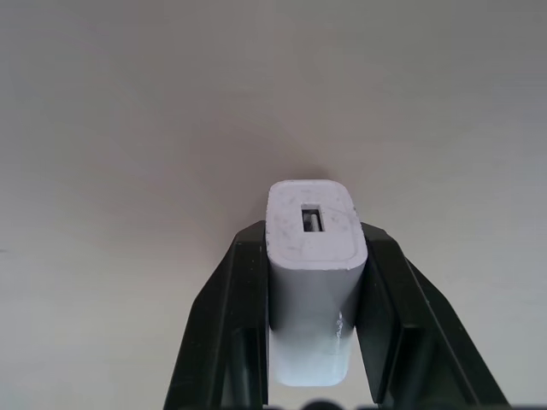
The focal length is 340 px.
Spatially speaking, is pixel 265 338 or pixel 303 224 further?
pixel 303 224

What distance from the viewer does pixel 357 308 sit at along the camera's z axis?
79mm

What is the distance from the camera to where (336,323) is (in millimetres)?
79

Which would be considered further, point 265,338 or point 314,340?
point 314,340

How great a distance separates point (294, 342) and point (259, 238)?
2.8 cm

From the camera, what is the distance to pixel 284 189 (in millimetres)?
88

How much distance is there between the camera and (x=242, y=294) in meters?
0.064

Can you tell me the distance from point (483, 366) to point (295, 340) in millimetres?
40

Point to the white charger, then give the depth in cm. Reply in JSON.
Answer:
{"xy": [313, 282], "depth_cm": 7.1}

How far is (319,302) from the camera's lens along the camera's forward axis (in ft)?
0.245

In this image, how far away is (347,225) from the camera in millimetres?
78

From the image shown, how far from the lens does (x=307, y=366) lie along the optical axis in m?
0.090

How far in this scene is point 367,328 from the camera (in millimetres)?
74

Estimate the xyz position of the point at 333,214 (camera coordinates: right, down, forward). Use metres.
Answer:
(0.014, 0.002, 0.080)

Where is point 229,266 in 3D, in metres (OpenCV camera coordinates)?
(-0.009, 0.013, 0.072)

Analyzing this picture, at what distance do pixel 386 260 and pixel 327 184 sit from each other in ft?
0.086
